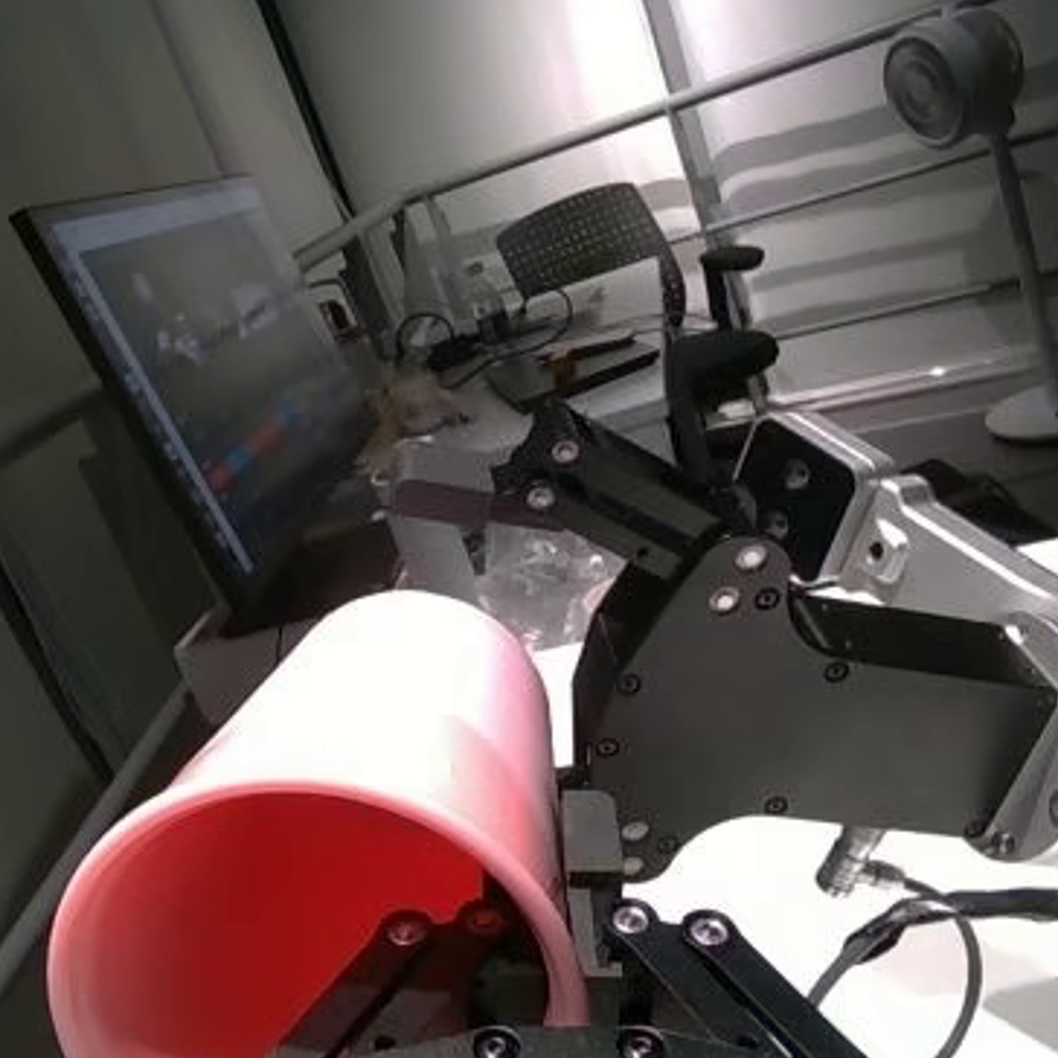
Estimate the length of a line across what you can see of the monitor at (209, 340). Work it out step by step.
Actual size ≈ 37.5 cm
Endpoints: (128, 196), (311, 521)
Apparent size = sqrt((311 - 128)^2 + (521 - 196)^2) = 373 px
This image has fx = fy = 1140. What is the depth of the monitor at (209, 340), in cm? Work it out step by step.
Depth = focal length * actual size / apparent size = 1140 * 37.5 / 373 = 114.6 cm
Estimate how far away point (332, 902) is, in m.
0.198
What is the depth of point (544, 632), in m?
1.095
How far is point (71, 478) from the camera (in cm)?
151.0
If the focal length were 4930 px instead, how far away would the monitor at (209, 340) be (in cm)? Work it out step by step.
Depth = focal length * actual size / apparent size = 4930 * 37.5 / 373 = 495.6 cm
